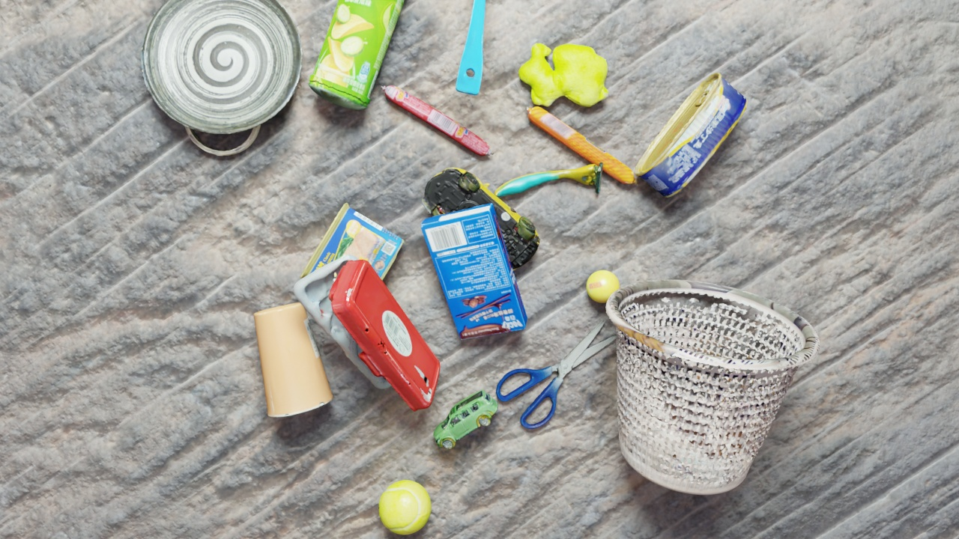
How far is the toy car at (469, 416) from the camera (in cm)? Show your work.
Edges: (434, 438), (495, 399)
Physical span across the line of sight ≈ 9.1 cm
Apparent span = √((495 − 434)² + (438 − 399)²) = 72 px
Focal length ≈ 690 px
Depth = focal length × physical span ÷ apparent span = 690 × 9.1 ÷ 72 = 87.2 cm
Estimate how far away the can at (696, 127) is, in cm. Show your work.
Edges: (732, 86), (651, 187)
Physical span across the line of sight ≈ 15.2 cm
Apparent span = √((732 − 651)² + (187 − 86)²) = 129 px
Depth = focal length × physical span ÷ apparent span = 690 × 15.2 ÷ 129 = 81.3 cm
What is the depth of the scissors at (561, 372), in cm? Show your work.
Edges: (520, 421), (616, 335)
Physical span across the line of sight ≈ 16.4 cm
Apparent span = √((616 − 520)² + (421 − 335)²) = 129 px
Depth = focal length × physical span ÷ apparent span = 690 × 16.4 ÷ 129 = 87.7 cm
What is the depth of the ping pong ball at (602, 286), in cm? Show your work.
Edges: (585, 286), (619, 286)
Physical span across the line of sight ≈ 4.2 cm
Apparent span = 619 − 585 = 34 px
Depth = focal length × physical span ÷ apparent span = 690 × 4.2 ÷ 34 = 85.2 cm
